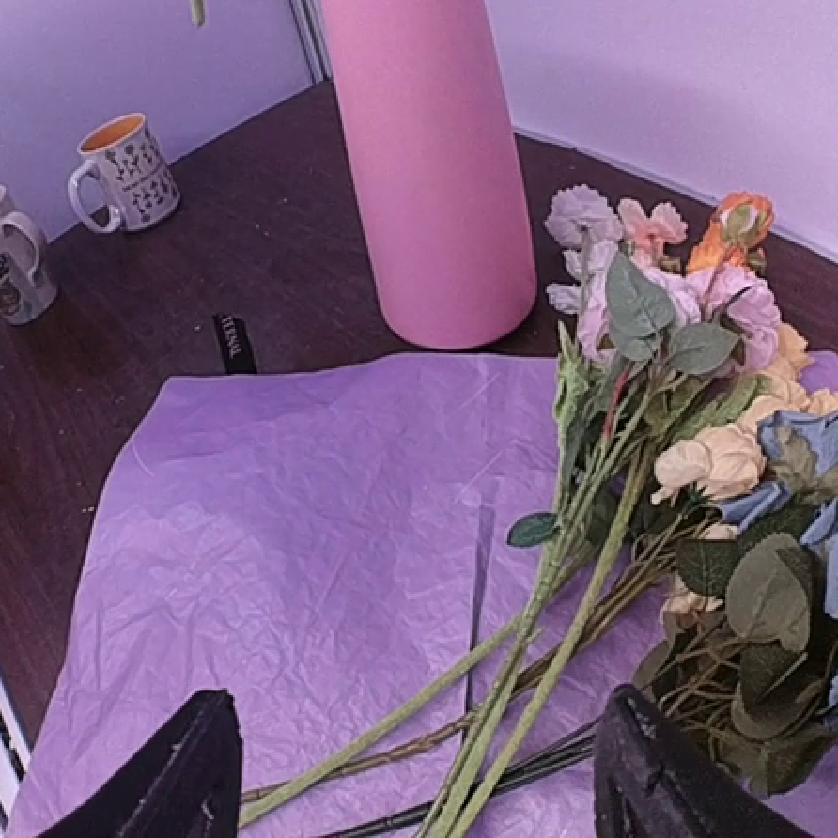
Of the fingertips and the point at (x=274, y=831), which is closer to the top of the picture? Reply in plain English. The fingertips are nearer the top of the picture than the point at (x=274, y=831).
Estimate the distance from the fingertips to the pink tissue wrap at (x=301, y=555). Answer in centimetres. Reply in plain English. Distance from the fingertips to the pink tissue wrap: 29 centimeters.
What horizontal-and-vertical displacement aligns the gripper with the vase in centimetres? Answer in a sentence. The alignment correction needed for the vase in the gripper's own frame is 1 centimeter to the right and 6 centimeters up.
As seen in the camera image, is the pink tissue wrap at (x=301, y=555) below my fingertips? No.
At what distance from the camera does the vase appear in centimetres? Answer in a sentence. Seen from the camera, the vase lies at a depth of 35 centimeters.
